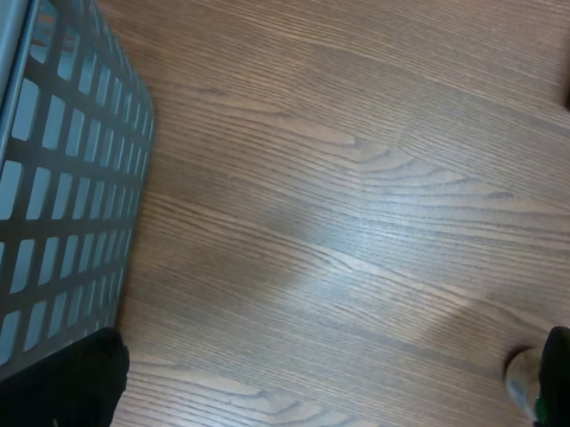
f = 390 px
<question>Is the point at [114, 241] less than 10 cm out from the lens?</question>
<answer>No</answer>
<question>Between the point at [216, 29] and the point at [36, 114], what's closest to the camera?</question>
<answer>The point at [36, 114]</answer>
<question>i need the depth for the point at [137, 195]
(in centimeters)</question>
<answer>About 36.8 cm</answer>
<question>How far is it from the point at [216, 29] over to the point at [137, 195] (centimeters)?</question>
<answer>About 19.6 cm</answer>
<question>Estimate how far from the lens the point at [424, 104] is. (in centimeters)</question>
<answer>About 41.1 cm</answer>
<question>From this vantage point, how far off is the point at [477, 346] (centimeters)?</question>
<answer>About 40.2 cm</answer>
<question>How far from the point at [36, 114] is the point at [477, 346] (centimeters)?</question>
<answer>About 43.4 cm</answer>
